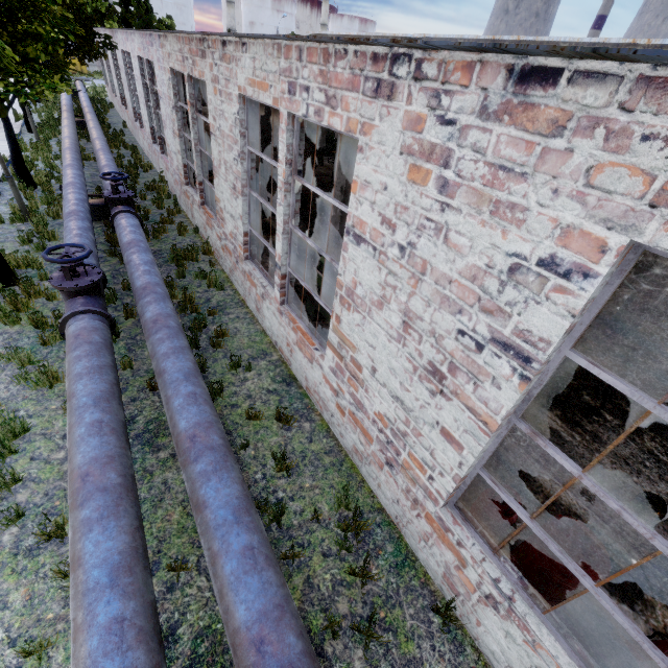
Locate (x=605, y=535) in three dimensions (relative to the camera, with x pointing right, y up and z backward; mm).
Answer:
(3902, -2898, -4793)

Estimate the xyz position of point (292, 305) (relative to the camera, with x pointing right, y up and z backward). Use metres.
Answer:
(-0.81, 0.56, -6.53)

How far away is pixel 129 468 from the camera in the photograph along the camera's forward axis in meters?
3.65

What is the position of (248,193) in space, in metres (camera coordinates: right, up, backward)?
(-1.73, 2.86, -6.81)

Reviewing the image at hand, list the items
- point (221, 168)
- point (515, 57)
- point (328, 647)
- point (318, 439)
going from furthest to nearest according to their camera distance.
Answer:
point (221, 168), point (318, 439), point (328, 647), point (515, 57)

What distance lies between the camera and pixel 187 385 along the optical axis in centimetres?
440

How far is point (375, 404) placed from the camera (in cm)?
435

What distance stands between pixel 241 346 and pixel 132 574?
15.1ft

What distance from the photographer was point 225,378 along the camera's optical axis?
6297 mm

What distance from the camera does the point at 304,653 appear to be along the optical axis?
102 inches

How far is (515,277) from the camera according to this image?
94.0 inches

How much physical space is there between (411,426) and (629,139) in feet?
9.83

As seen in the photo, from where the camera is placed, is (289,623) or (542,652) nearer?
(289,623)

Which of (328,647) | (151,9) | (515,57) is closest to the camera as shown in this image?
(515,57)

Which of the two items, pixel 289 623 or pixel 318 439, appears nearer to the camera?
pixel 289 623

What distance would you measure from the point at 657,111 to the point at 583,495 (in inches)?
223

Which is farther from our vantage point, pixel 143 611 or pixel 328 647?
pixel 328 647

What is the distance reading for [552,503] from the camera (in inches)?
200

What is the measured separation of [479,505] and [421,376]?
2.35m

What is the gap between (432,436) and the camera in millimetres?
3541

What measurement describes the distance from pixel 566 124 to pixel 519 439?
17.9 feet

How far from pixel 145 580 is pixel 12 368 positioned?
17.0ft

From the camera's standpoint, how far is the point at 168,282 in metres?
8.14
